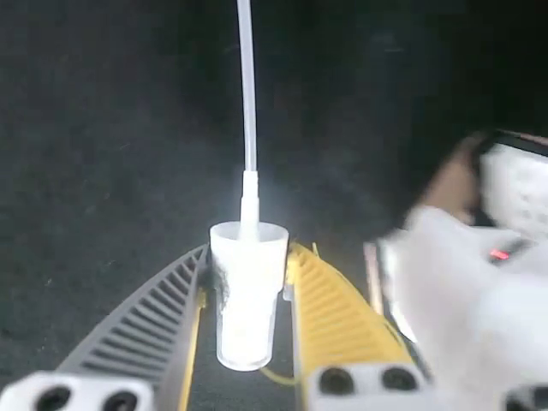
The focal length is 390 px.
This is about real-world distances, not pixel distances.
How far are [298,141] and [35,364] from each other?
21.5 cm

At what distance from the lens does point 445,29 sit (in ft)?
0.542

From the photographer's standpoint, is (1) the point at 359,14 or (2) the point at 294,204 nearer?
(1) the point at 359,14

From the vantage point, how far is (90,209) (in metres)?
0.197

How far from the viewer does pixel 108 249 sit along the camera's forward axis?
0.677 ft

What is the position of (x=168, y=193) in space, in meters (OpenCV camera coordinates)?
(-0.047, -0.004, 0.191)

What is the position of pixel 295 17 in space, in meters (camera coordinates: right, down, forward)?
(0.013, -0.077, 0.163)

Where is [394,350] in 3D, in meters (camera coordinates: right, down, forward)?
(0.029, 0.034, 0.089)

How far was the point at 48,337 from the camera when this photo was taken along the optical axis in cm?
23.5

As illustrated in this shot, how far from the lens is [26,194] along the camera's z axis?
0.648 feet

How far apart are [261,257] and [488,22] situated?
140mm

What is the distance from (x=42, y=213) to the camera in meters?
0.201

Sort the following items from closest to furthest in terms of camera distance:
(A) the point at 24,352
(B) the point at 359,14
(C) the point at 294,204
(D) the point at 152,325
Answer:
(D) the point at 152,325, (B) the point at 359,14, (C) the point at 294,204, (A) the point at 24,352

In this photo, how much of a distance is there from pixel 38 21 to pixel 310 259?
0.150 meters

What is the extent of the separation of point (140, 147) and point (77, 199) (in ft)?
0.147

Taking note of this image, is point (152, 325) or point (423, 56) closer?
point (152, 325)

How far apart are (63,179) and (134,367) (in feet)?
0.456

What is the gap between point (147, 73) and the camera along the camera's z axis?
17.2cm

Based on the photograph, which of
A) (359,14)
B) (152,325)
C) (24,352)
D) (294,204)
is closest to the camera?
(152,325)

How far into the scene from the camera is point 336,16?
0.163 m

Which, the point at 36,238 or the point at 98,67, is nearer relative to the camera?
the point at 98,67

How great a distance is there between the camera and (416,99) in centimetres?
17.7

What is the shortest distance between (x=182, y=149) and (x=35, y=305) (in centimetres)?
13.4
